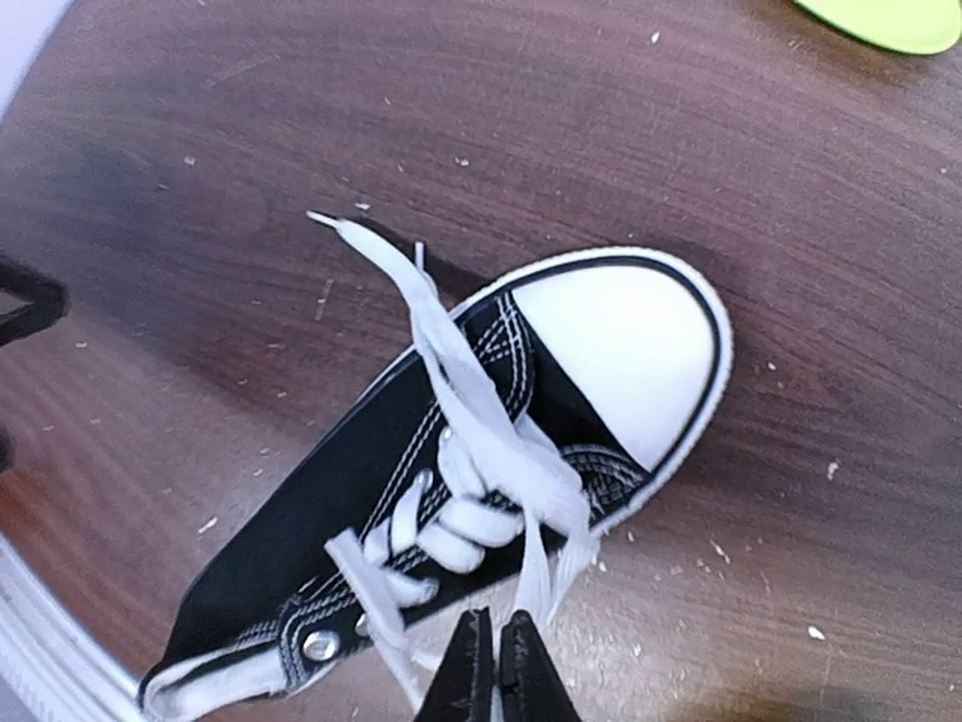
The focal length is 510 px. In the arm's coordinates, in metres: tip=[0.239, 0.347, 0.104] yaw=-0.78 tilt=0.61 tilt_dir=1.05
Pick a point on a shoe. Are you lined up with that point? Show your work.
Shoe: at (543, 405)
Spot straight below the gripper: (524, 577)
Offset right in the picture: about 0.006 m
Offset up in the picture: about 0.049 m
Picture right, in the arm's axes = (cos(yaw), sin(yaw)) = (cos(-0.78), sin(-0.78)) = (0.711, -0.703)
Picture up, in the arm's axes = (-sin(yaw), cos(yaw)) = (0.703, 0.711)
Move = offset right * picture right + offset up * picture up = 0.006 * (0.711, -0.703) + 0.049 * (0.703, 0.711) = (0.039, 0.031) m
New position = tip + move = (0.239, 0.347) + (0.039, 0.031) = (0.278, 0.378) m
Distance to move = sqrt(0.039^2 + 0.031^2) = 0.050 m
Lined up (within 0.02 m)? 0.050 >= 0.02, so no
